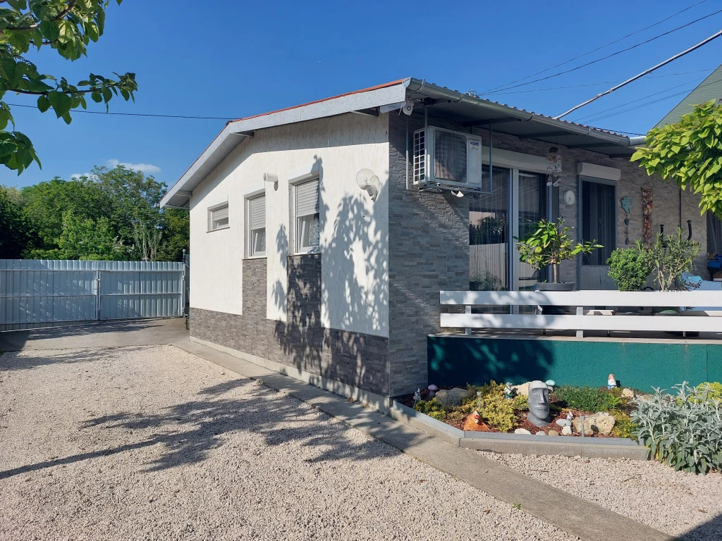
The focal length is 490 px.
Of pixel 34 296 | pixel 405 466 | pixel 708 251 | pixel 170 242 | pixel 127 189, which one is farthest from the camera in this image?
pixel 127 189

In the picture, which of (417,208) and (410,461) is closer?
(410,461)

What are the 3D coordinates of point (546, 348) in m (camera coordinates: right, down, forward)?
(2.35, 0.99, 6.22)

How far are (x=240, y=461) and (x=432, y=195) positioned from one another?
13.6ft

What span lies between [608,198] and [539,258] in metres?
3.33

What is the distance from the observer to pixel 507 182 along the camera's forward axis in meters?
8.05

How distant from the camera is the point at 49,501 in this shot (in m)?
4.14

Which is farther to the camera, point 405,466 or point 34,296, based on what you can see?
point 34,296

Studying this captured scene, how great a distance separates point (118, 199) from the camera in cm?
3881

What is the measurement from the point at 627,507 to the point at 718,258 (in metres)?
9.30

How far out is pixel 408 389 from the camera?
6492mm

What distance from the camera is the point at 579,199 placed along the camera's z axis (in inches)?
348

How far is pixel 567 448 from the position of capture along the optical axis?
492cm

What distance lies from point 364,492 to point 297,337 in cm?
448

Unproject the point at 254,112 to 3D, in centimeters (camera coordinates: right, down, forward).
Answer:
(-203, -301, 936)

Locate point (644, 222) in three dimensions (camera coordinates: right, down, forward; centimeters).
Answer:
(570, -97, 988)

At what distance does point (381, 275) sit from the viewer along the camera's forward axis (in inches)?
253

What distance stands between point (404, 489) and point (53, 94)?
161 inches

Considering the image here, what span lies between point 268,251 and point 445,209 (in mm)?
3912

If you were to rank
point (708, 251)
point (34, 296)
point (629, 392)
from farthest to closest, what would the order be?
point (34, 296) → point (708, 251) → point (629, 392)

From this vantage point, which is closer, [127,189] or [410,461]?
[410,461]

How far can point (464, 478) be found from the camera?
4.41m

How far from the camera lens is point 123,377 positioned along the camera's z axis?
29.7 ft
